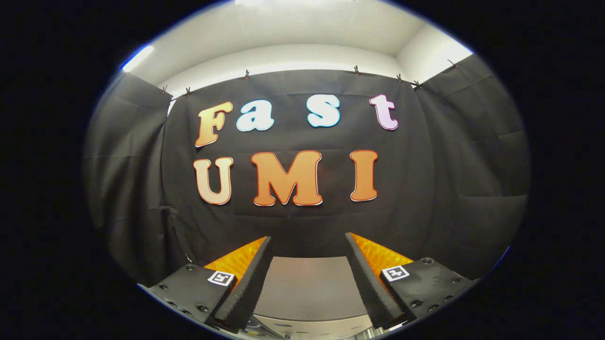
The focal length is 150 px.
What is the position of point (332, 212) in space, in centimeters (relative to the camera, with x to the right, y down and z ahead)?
(14.2, 25.1, 79.3)

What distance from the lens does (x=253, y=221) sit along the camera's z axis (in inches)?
31.02

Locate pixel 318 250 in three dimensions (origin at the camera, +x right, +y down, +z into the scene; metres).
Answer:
(0.071, 0.527, 0.784)

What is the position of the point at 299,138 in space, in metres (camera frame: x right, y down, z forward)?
(-0.037, -0.210, 0.805)

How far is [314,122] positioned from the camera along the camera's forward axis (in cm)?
81.6

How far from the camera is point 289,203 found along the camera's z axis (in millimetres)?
791

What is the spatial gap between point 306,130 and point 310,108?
0.559ft

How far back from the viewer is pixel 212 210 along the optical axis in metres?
0.79

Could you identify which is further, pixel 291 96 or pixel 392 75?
pixel 392 75

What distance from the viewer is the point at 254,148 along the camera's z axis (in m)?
0.80

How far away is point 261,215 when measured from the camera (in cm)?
78.8

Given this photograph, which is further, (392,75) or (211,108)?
(392,75)

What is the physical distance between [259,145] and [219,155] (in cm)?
26.7

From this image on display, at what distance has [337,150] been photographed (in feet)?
2.63

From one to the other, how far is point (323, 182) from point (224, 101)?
0.90 meters

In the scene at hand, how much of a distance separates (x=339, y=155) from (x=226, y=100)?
2.815ft

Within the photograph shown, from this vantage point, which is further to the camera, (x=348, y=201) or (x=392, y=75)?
(x=392, y=75)

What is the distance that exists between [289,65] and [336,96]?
1.779ft

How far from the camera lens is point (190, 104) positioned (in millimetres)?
812

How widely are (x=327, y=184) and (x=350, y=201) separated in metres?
0.17

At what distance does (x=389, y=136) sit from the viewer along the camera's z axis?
81.9cm
